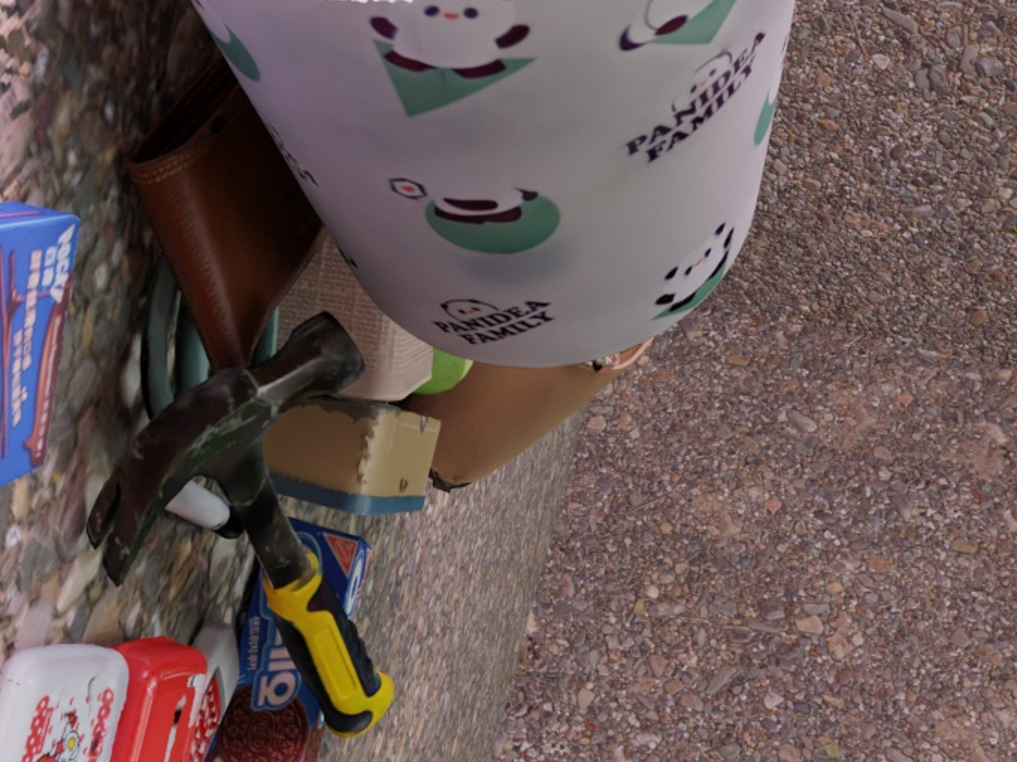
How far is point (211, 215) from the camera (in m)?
0.553
